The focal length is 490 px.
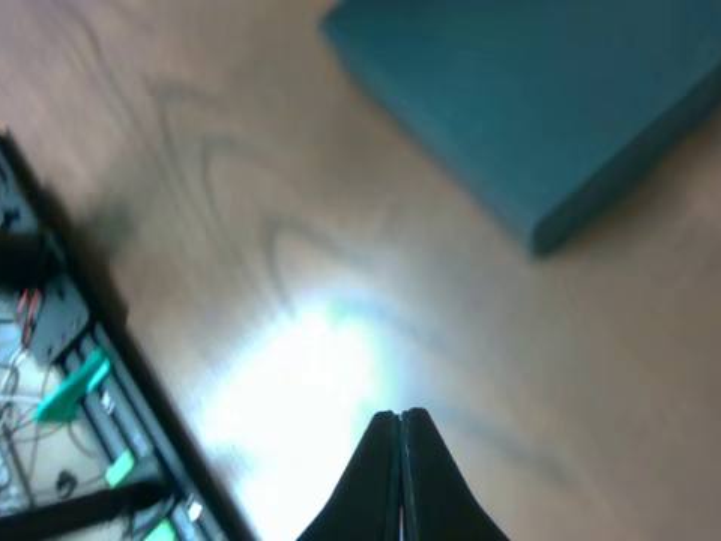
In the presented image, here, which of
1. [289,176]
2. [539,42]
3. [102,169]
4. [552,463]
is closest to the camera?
[539,42]

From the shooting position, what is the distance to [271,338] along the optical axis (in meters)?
0.39

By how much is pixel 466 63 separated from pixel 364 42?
69 mm

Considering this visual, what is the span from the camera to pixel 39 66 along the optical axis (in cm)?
58.0

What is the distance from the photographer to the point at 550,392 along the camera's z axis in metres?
0.31

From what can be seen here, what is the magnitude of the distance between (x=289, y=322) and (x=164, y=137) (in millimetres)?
234

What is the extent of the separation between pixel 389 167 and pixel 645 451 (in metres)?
0.26

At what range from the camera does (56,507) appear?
1.008 ft

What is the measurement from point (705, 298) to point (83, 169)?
0.56m

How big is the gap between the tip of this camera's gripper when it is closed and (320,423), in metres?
0.28

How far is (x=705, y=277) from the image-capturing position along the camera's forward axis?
0.936 ft

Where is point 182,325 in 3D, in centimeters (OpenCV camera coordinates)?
(-15.1, 4.7, 42.7)

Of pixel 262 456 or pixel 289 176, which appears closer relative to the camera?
pixel 262 456

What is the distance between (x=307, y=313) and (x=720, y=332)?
0.913ft

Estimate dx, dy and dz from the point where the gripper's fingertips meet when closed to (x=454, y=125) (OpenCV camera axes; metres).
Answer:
(0.047, -0.117, 0.179)

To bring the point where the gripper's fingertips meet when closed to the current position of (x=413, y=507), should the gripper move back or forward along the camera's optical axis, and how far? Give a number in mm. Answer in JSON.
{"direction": "back", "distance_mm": 34}

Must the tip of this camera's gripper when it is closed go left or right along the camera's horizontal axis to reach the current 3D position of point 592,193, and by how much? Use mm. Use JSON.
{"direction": "right", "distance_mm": 123}

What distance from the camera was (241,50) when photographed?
0.47 metres

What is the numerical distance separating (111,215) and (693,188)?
19.33 inches

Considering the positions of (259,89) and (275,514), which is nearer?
(275,514)

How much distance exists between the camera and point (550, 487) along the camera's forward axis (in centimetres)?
29.5

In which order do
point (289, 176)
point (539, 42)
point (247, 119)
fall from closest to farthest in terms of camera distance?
point (539, 42) < point (289, 176) < point (247, 119)

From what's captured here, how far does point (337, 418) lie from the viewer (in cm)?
35.7

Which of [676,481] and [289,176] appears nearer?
[676,481]

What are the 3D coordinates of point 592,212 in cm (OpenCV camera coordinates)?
(15.1, -3.7, 30.5)

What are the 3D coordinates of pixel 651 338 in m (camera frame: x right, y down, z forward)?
(0.181, 0.043, 0.290)

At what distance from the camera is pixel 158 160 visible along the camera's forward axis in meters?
0.48
